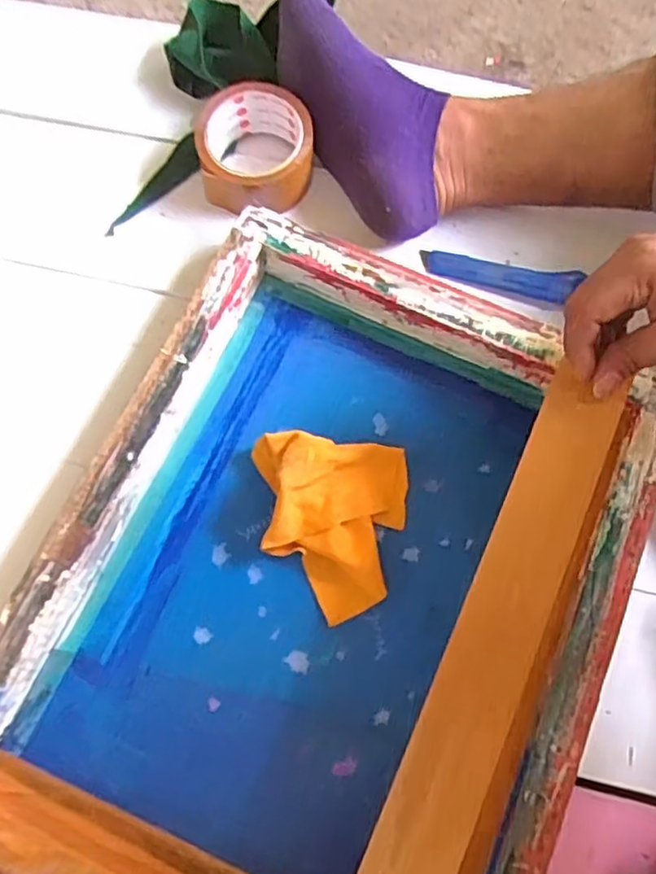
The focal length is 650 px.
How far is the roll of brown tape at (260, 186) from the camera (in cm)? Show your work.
Endpoints: (238, 83), (238, 214)
Physical span ≈ 11.0 cm
Span in pixels = 214 - 83 = 131 px
Distance from the camera = focal length * physical span / span in pixels = 650 * 11.0 / 131 = 54.6 cm
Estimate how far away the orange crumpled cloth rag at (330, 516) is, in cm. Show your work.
Endpoints: (328, 438), (328, 626)
Physical span ≈ 13.5 cm
Span in pixels = 626 - 438 = 188 px
Distance from the camera = focal length * physical span / span in pixels = 650 * 13.5 / 188 = 46.7 cm
